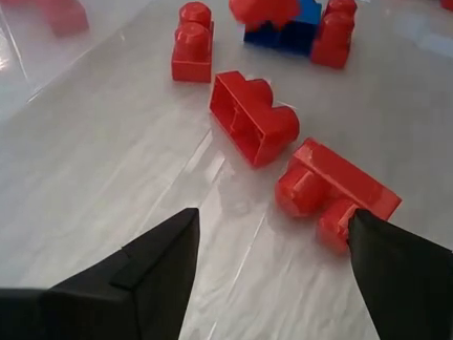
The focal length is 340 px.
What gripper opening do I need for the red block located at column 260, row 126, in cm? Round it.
Around 4 cm across.
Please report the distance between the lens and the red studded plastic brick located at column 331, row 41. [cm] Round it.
The red studded plastic brick located at column 331, row 41 sits about 28 cm away.
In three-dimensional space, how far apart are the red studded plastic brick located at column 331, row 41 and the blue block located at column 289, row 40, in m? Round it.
Around 0.04 m.
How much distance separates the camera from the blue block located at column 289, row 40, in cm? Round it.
I'd say 31 cm.
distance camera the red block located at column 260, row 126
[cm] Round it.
It's 21 cm away.
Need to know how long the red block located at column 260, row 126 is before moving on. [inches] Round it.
Approximately 3 in.
